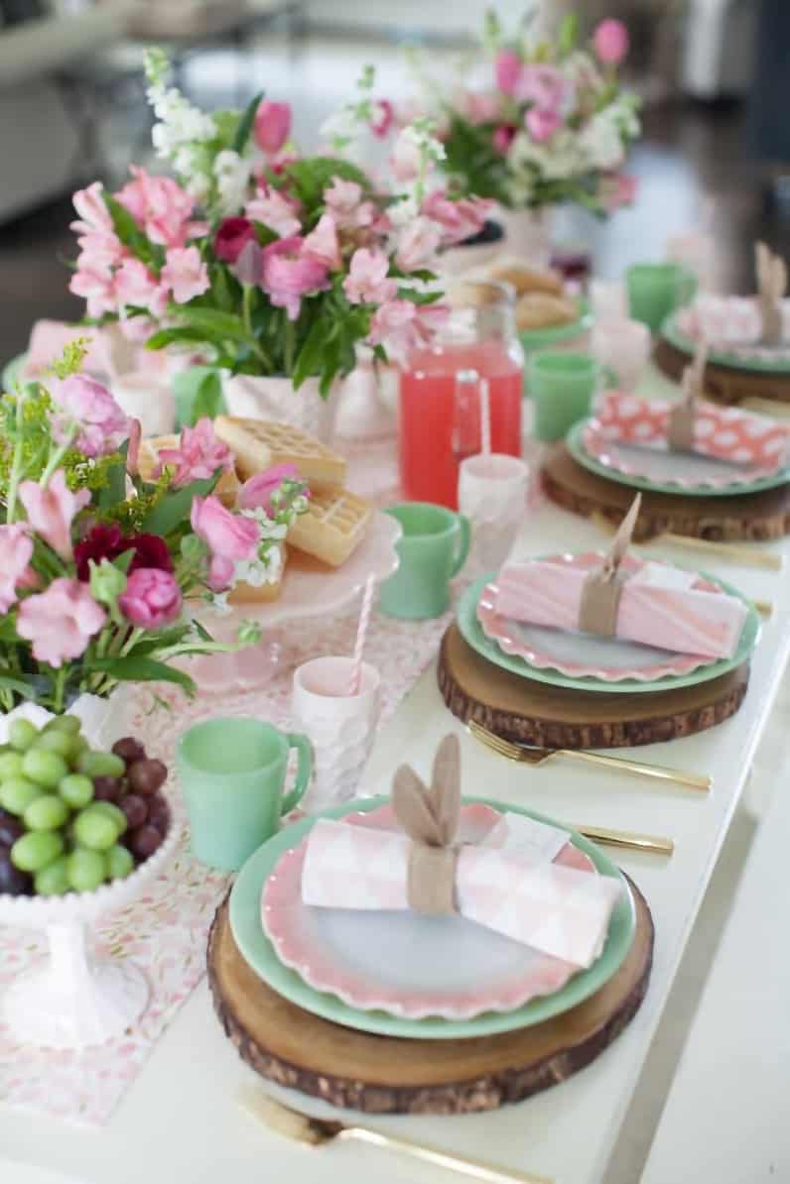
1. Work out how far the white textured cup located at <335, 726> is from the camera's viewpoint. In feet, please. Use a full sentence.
From the look of it, the white textured cup located at <335, 726> is 5.7ft from the camera.
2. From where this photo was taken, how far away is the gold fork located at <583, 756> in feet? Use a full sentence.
Along the camera's viewing axis, the gold fork located at <583, 756> is 6.1ft out.
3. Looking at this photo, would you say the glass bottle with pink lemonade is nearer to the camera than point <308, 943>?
no
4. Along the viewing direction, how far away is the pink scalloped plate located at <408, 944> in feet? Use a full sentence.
Measured from the camera, the pink scalloped plate located at <408, 944> is 5.1ft away.
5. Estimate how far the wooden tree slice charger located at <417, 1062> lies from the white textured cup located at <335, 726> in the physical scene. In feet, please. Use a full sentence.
A straight line from the white textured cup located at <335, 726> to the wooden tree slice charger located at <417, 1062> would be 1.1ft long.
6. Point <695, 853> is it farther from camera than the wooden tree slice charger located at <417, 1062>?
yes
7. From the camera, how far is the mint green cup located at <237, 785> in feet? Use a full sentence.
The mint green cup located at <237, 785> sits 5.4ft from the camera.
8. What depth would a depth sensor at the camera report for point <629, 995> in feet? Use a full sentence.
The z-distance from the camera to point <629, 995> is 5.1ft.
